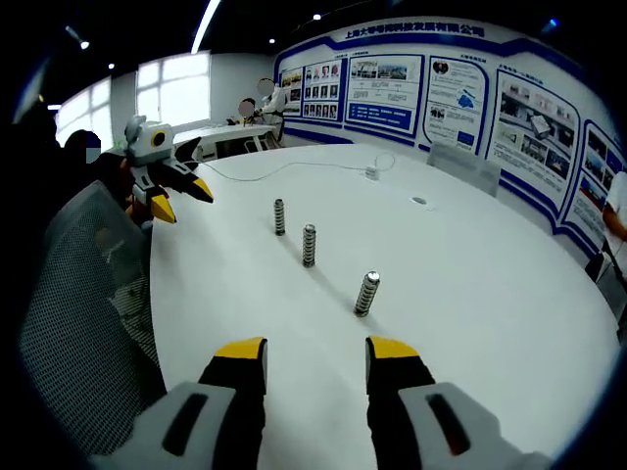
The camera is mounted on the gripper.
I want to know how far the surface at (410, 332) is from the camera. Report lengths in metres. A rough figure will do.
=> about 0.20 metres
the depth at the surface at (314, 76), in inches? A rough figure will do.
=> about 110 inches
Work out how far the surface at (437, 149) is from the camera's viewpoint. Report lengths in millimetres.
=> about 907 millimetres
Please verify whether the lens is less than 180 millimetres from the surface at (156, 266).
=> no
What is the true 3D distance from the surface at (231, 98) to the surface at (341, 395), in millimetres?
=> about 4946 millimetres
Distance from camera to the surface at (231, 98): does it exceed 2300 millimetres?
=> yes
